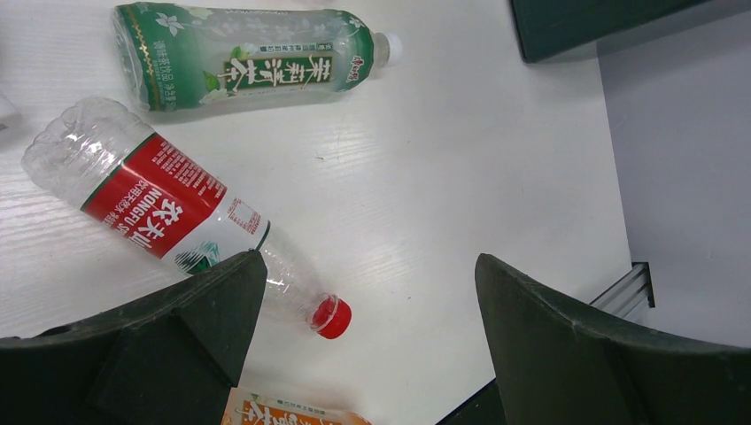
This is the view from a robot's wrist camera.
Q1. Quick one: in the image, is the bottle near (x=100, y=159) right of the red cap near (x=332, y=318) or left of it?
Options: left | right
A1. left

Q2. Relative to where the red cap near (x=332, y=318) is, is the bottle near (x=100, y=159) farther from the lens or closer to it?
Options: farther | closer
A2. closer

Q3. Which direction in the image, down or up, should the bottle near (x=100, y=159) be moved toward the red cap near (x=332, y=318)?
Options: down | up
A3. down

